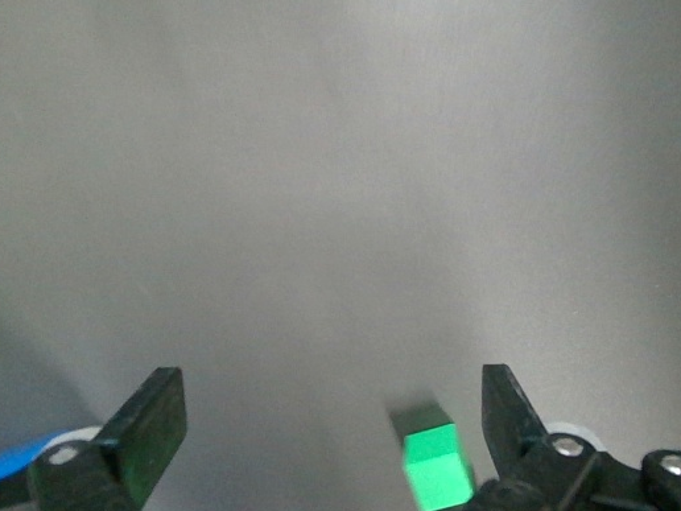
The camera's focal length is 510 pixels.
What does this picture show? A robot gripper's two black fingers are seen over a plain grey surface, with a bright green block between them near the bottom edge.
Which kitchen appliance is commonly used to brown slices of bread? A toaster
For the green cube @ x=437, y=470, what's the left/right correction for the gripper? 54mm to the right
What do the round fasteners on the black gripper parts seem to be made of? Shiny metal
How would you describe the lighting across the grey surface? Soft and uneven, with darker corners
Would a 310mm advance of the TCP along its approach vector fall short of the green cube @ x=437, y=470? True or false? false
